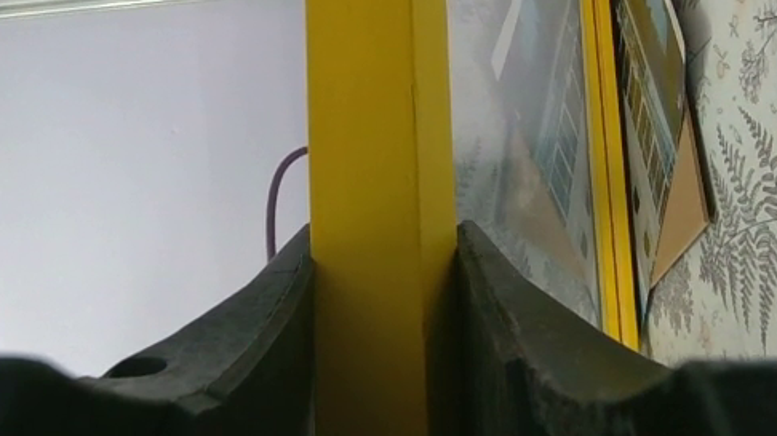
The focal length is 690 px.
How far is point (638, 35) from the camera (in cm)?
44.0
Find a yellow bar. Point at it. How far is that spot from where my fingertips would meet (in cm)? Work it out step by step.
Where the fingertips would meet: pixel (391, 230), depth ≈ 14.9 cm
Yellow bar: pixel (381, 162), depth ≈ 11.2 cm
Forward = object depth − fingertip depth = 11.2 − 14.9 = -3.7 cm
Right of the fingertips ≈ -0.1 cm
Down from the fingertips ≈ -1.6 cm
Total distance = √(forward² + right² + down²) = √((-3.7)² + (-0.1)² + (-1.6)²) = 4.0 cm
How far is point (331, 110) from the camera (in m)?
0.114
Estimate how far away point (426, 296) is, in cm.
11.1
